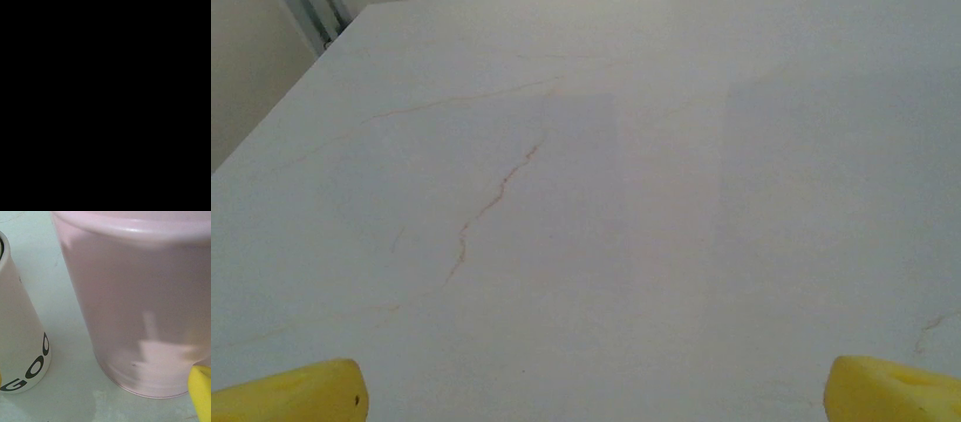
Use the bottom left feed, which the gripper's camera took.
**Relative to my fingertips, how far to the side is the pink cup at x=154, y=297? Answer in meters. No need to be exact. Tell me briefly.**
Around 0.02 m right.

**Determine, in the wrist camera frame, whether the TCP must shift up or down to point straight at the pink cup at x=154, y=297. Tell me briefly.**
Up in the wrist-cam view.

